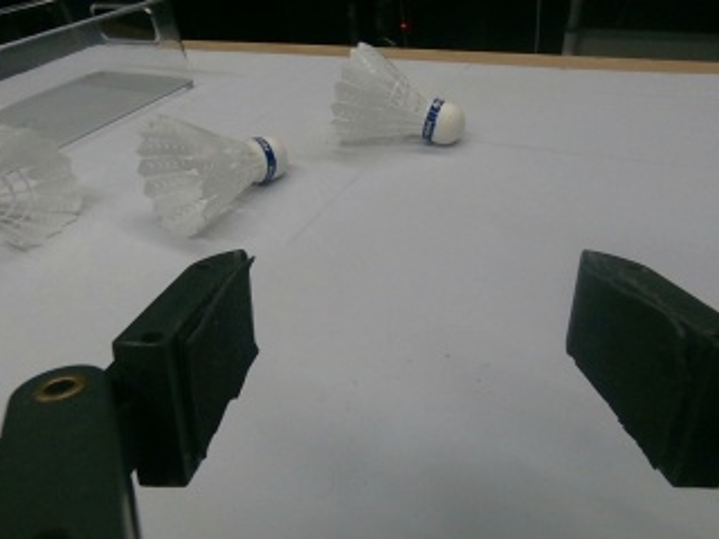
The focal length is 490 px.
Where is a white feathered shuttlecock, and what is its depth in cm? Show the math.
Position in the image: (198, 167)
Edges: (198, 231), (216, 136)
Size in pixels = sqrt((216 - 198)^2 + (231 - 136)^2) = 97 px
Actual size: about 5.3 cm
Depth = focal length * actual size / size in pixels = 490 * 5.3 / 97 = 26.8 cm
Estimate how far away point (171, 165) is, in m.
0.262
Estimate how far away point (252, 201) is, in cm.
28.2
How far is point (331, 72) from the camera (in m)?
0.456
